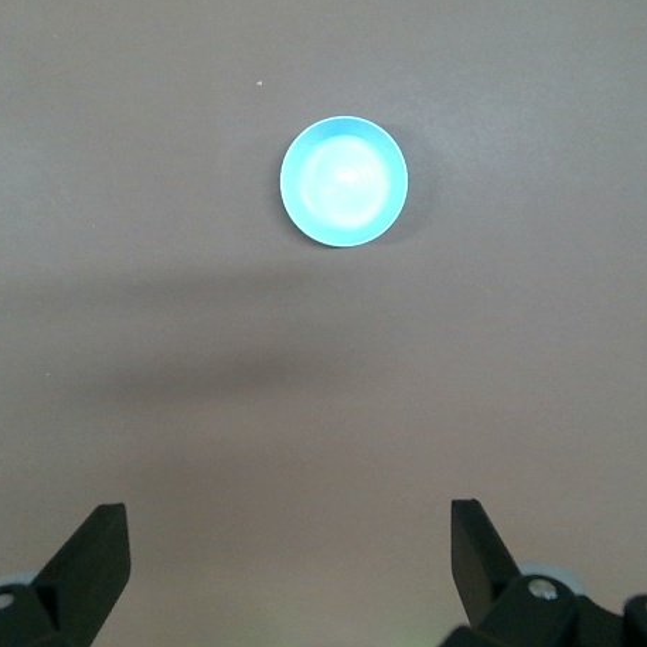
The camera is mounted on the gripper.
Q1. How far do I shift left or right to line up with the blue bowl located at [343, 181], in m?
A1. Best guess: 0.03 m to the right.

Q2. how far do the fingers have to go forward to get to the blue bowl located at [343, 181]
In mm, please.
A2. About 404 mm.

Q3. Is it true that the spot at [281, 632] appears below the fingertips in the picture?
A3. Yes.

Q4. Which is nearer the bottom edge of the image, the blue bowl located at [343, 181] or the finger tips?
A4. The finger tips are nearer the bottom of the image than the blue bowl located at [343, 181].

